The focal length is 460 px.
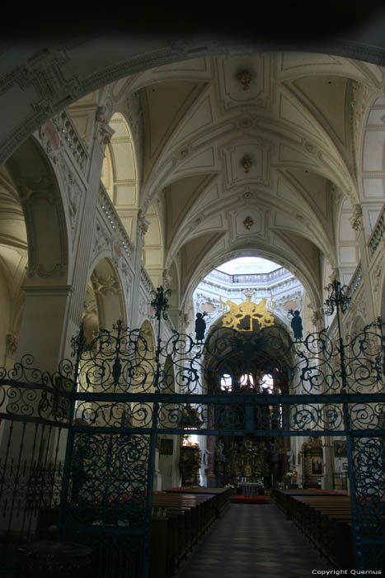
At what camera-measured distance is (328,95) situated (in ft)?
39.3

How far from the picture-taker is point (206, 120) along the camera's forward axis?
1335 centimetres

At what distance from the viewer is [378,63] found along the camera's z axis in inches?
234

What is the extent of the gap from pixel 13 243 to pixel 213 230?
8.29 meters

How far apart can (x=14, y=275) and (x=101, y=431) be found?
10811 millimetres

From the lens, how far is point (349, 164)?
1248 cm

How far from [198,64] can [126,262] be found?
528 centimetres

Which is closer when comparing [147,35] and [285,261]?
[147,35]

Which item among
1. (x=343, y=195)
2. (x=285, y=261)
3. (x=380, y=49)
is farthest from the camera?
(x=285, y=261)

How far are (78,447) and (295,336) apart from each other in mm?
3124

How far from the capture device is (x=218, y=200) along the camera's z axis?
1705 centimetres

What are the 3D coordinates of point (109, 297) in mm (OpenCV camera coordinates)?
(-2133, 222, 11766)

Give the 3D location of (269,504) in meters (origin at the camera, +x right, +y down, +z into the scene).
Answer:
(3.20, 8.99, 19.14)

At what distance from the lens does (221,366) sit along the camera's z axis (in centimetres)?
516

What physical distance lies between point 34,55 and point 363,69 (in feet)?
22.9

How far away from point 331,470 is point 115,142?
13.5 meters

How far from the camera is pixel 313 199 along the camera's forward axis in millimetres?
16109

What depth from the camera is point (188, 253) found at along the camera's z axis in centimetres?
2042

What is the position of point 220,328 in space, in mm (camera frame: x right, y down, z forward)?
(306, 427, 5012)

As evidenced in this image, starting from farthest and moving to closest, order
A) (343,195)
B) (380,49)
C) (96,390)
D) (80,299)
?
(343,195) → (96,390) → (80,299) → (380,49)

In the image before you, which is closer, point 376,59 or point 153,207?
point 376,59

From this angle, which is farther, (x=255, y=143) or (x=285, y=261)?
(x=285, y=261)

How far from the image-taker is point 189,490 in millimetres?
13039
